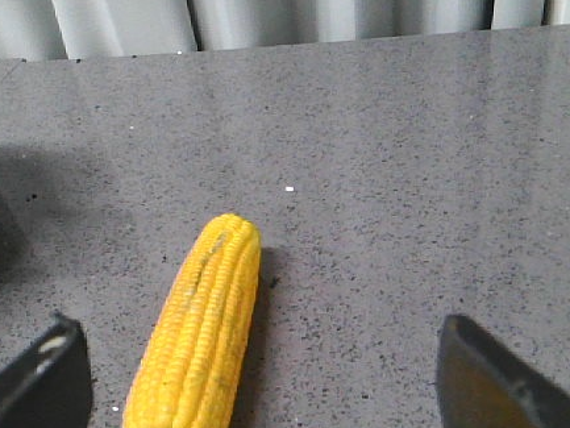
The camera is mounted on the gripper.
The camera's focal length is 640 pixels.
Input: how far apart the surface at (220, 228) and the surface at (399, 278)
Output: Approx. 11.3 cm
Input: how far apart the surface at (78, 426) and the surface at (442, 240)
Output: Approx. 33.9 cm
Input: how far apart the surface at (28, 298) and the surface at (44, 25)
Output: Approx. 40.9 cm
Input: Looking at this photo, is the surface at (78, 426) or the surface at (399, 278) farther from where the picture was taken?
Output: The surface at (399, 278)
